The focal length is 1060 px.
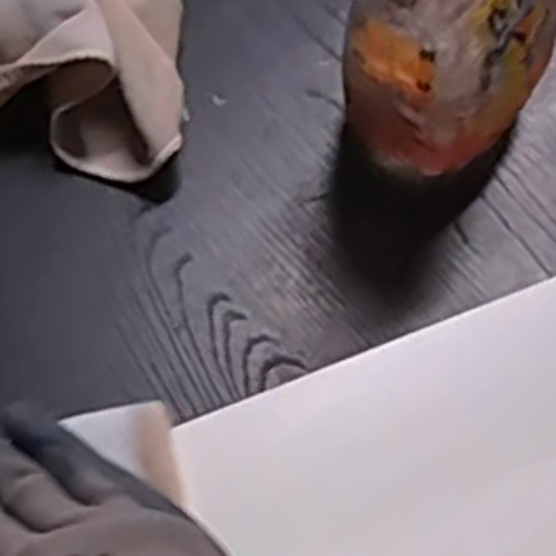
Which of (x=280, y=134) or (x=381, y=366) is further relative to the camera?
(x=280, y=134)

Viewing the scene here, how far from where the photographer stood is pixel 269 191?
1.578 feet

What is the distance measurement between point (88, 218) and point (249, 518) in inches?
6.02

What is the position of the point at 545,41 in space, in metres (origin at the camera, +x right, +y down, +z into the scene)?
(0.109, -0.096, 0.458)

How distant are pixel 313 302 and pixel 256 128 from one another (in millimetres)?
92

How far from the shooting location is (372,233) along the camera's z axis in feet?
1.576

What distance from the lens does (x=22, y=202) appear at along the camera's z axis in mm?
475

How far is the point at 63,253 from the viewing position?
46.6cm

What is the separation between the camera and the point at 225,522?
41.0 centimetres

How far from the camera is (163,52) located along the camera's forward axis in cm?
48.5

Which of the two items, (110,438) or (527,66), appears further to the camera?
(527,66)

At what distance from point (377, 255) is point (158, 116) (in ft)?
0.373

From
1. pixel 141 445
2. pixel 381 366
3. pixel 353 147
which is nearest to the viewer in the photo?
pixel 141 445

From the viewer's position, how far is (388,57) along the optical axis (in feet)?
1.322

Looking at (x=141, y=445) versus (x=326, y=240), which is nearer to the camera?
(x=141, y=445)

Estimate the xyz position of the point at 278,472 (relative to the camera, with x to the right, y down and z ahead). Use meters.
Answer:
(0.000, 0.078, 0.424)

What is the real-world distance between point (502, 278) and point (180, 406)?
14.8cm

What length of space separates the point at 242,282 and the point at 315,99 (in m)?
0.100

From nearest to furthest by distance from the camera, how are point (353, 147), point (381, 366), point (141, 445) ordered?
1. point (141, 445)
2. point (381, 366)
3. point (353, 147)

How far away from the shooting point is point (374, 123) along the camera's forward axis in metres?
0.458

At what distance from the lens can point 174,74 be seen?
0.479 meters

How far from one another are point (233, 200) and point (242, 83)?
0.063 meters

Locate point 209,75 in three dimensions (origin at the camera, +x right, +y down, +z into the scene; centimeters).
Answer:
(-3.3, -9.4, 50.6)
